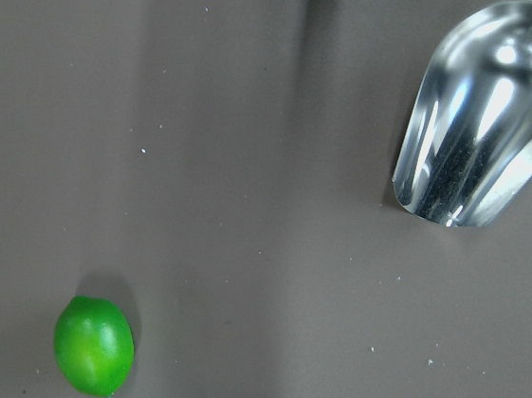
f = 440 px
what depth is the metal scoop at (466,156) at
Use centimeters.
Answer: 29 cm
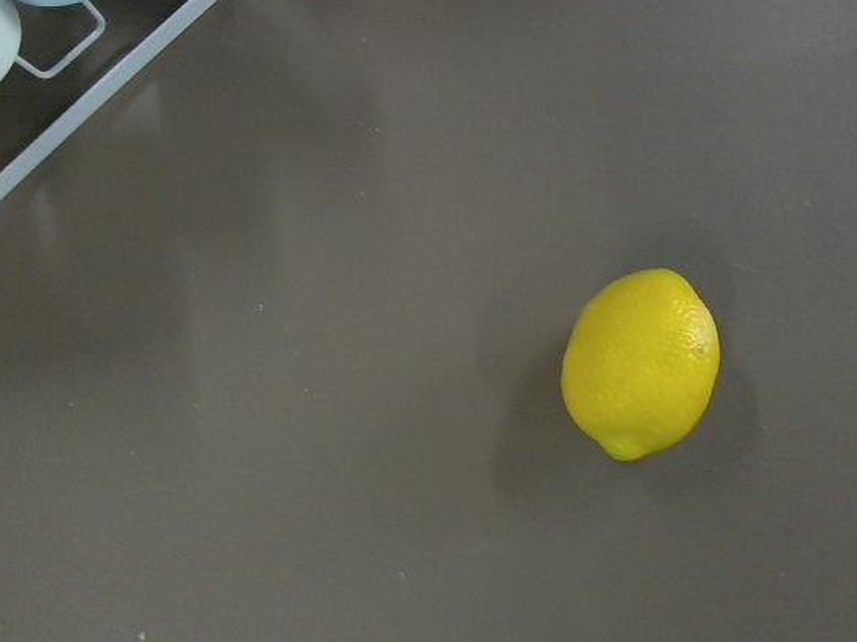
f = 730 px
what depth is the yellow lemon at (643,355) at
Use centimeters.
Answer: 32 cm
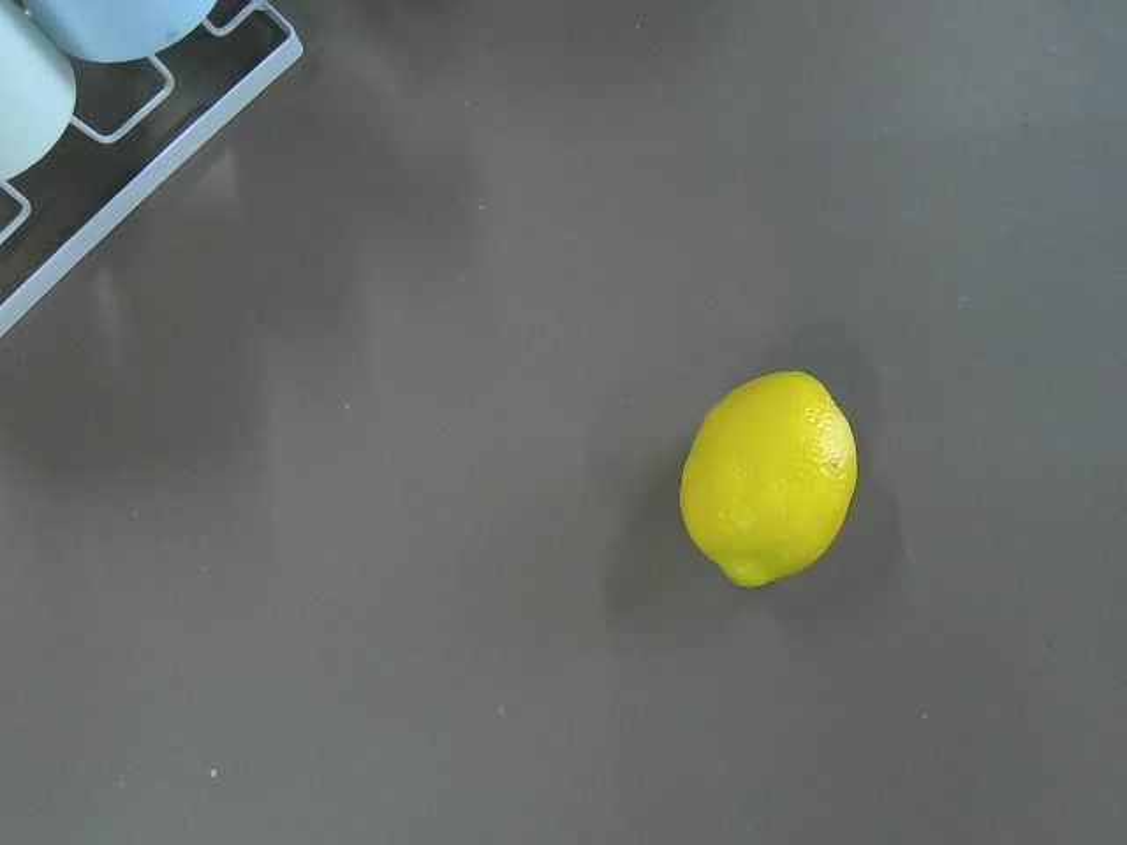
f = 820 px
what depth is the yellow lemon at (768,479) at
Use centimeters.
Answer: 31 cm
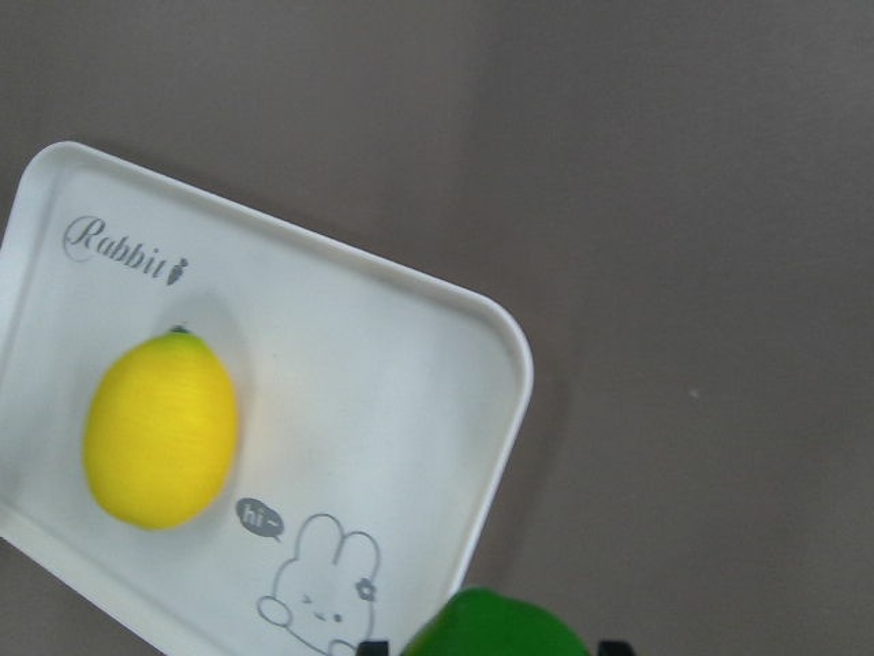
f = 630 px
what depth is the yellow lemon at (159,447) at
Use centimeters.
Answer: 28 cm
